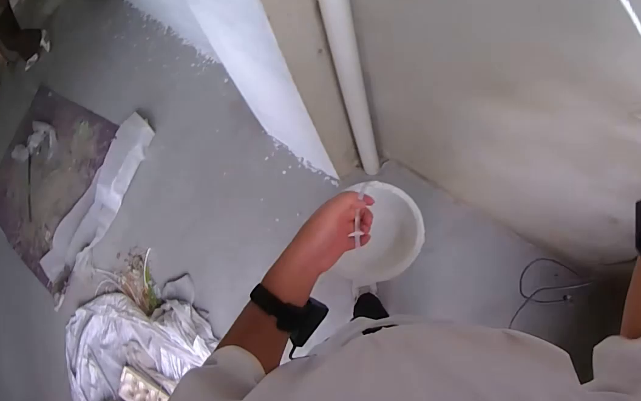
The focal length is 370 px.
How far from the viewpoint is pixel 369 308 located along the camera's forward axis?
134.5 centimetres

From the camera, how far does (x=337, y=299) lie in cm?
131.8

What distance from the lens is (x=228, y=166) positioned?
1.784m

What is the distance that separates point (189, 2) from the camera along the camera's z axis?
3.310ft

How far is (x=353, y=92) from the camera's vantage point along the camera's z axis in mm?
1126

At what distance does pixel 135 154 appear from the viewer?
1.800 meters

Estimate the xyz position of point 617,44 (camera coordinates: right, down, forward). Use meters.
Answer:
(0.462, -0.243, 0.413)

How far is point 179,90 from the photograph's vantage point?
2.002m

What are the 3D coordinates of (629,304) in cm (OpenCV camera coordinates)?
(36.7, 14.8, 33.3)

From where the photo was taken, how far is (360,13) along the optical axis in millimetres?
839

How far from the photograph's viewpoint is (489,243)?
1.464m

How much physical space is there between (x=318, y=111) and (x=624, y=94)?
0.897 metres

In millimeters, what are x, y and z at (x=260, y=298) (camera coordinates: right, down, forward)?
(-78, 120, 450)

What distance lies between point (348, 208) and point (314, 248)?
0.071 metres
